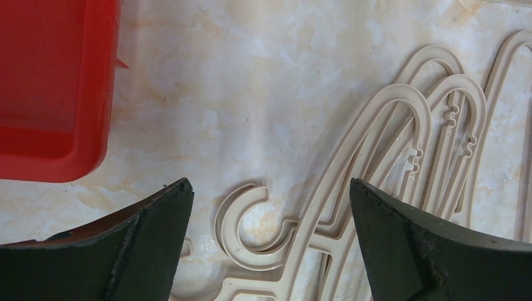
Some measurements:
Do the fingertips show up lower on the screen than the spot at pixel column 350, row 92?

Yes.

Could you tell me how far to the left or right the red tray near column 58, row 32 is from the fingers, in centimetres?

Estimate: 15.7cm to the left.

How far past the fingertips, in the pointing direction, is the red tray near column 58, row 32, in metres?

0.112m or so.

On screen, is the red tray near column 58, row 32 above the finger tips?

Yes.

